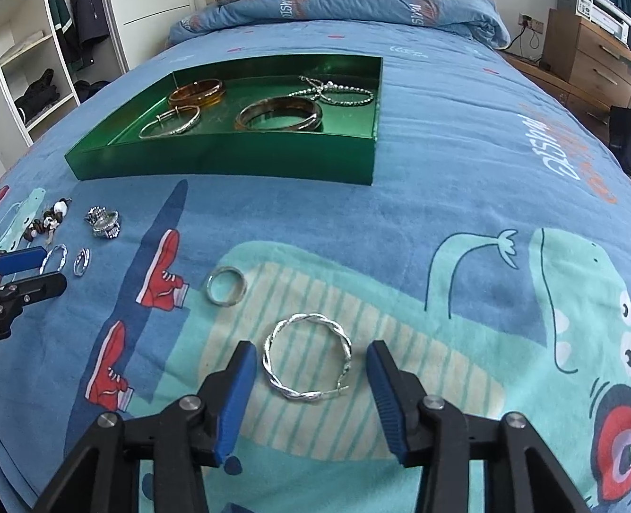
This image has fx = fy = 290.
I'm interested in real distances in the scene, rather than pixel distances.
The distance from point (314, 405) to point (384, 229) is nine centimetres.
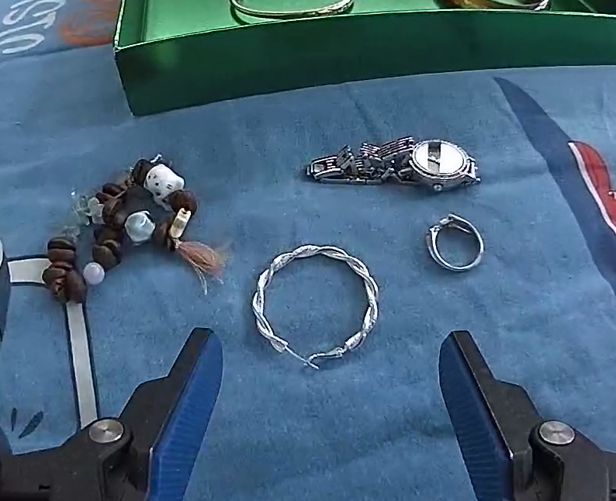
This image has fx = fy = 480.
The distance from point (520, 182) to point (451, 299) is six centimetres.
